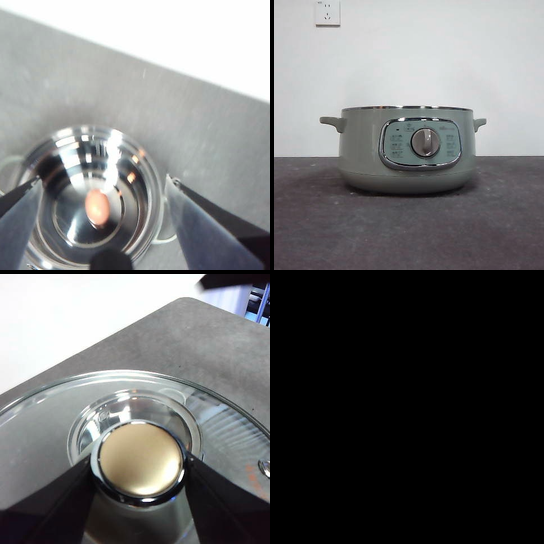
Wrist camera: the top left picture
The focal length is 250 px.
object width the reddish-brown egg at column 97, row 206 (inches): 1.7
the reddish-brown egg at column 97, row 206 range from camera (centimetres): 43.7
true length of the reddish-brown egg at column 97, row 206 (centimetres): 6.6
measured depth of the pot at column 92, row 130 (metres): 0.430
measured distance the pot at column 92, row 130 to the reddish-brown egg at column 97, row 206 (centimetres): 13.1
